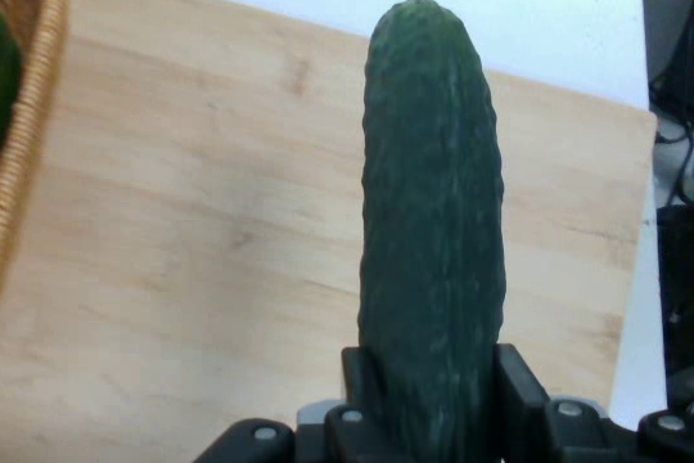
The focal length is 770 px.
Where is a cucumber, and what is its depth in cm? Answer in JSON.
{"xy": [431, 273], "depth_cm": 17.9}
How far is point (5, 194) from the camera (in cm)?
30.2
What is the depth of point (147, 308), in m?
0.368
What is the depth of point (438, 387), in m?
0.172
